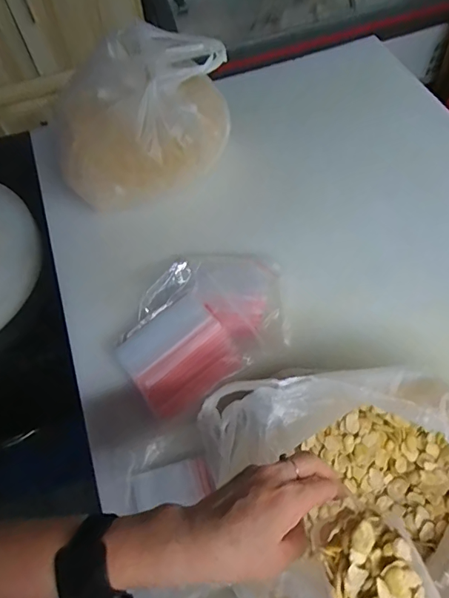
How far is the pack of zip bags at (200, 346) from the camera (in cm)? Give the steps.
Edges: (125, 372), (277, 271)
Actual span ≈ 26.1 cm
Apparent span = √((277 − 125)² + (372 − 271)²) = 182 px
Focal length ≈ 430 px
Depth = focal length × actual span ÷ apparent span = 430 × 26.1 ÷ 182 = 61.7 cm
